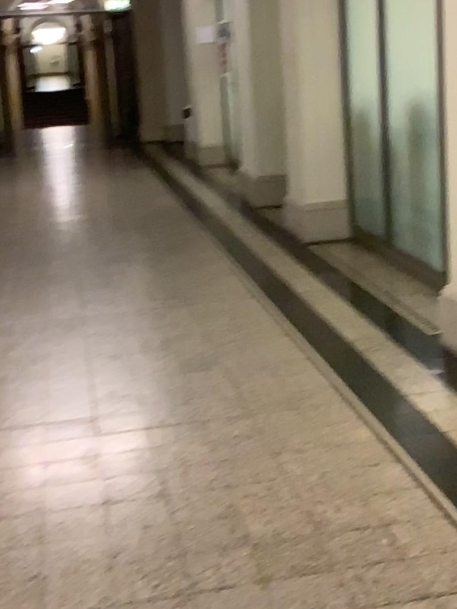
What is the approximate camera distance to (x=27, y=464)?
3.63 m

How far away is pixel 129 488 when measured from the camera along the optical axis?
3389 mm

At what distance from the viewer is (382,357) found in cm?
453

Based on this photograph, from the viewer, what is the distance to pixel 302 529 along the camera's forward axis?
3057mm

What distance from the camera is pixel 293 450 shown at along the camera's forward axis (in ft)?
11.9

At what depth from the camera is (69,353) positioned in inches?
192

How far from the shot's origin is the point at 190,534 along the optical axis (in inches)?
121

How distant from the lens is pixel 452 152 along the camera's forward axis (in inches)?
178
